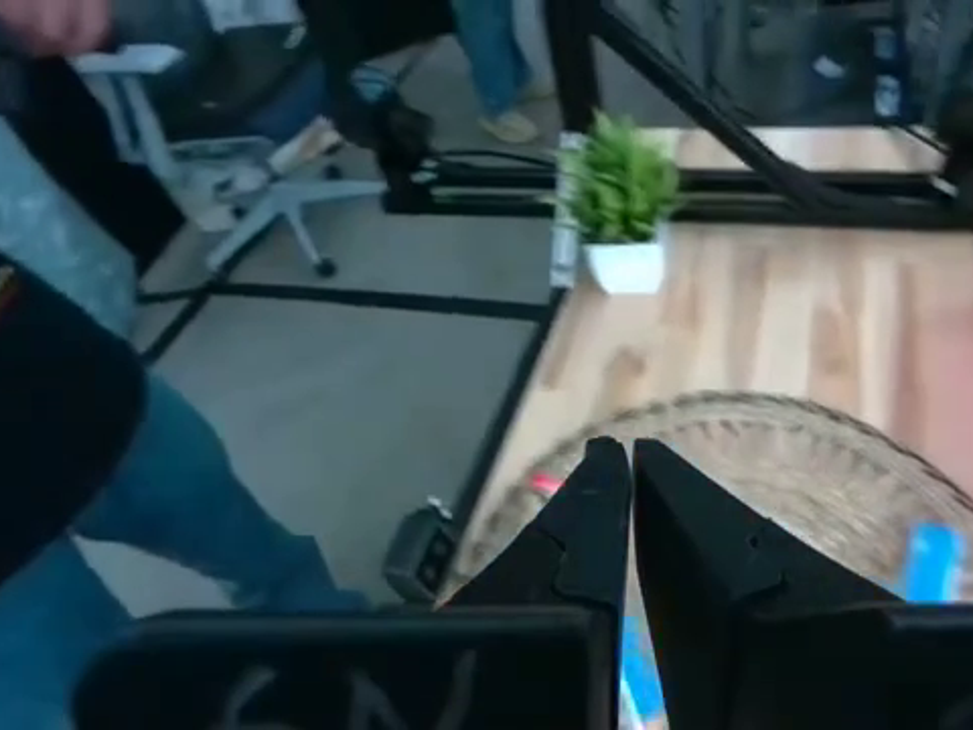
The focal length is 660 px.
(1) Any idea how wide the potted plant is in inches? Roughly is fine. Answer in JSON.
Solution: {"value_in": 4}
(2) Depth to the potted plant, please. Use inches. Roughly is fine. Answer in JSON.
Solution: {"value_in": 22}
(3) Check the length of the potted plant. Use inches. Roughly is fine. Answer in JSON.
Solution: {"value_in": 6}
